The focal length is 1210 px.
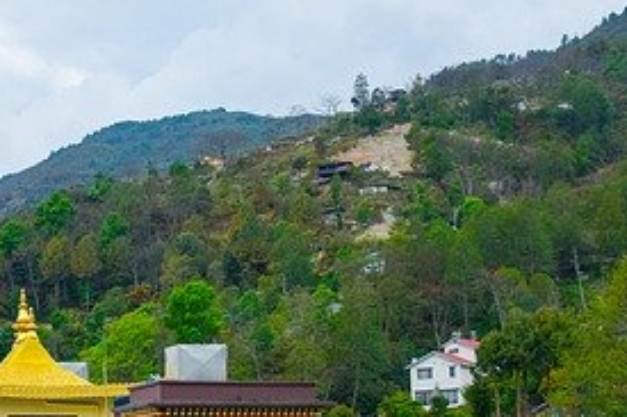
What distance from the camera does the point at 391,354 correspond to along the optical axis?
6777 centimetres

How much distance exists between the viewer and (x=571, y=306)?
71.7 metres

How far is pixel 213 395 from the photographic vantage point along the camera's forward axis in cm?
2349

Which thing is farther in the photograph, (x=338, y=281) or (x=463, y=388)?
(x=338, y=281)

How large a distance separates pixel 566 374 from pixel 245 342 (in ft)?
113

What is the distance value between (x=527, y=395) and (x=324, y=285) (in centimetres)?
2388

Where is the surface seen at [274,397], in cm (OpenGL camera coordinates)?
(-77, -377, -2394)

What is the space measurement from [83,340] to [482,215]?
2757 cm

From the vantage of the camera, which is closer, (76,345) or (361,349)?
(361,349)

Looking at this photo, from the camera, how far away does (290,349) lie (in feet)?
209

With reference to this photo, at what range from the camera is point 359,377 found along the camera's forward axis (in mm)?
64501

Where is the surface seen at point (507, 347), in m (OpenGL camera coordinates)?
(8.62, -6.25, -54.88)

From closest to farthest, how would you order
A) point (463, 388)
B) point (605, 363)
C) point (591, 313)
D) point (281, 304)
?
point (605, 363), point (591, 313), point (463, 388), point (281, 304)

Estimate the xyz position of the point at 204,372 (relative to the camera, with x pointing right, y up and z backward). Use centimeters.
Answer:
(-222, -335, -2446)

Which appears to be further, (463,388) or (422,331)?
(422,331)

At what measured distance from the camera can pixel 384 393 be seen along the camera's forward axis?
64.6 meters

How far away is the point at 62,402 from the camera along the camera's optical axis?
23085mm

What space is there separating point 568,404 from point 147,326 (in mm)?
37431

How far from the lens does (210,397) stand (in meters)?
23.4

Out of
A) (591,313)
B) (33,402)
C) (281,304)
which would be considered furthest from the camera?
(281,304)

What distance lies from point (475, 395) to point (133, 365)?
1806 cm

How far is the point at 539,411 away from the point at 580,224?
27.6 m

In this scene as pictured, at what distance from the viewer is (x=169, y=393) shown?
76.0 feet
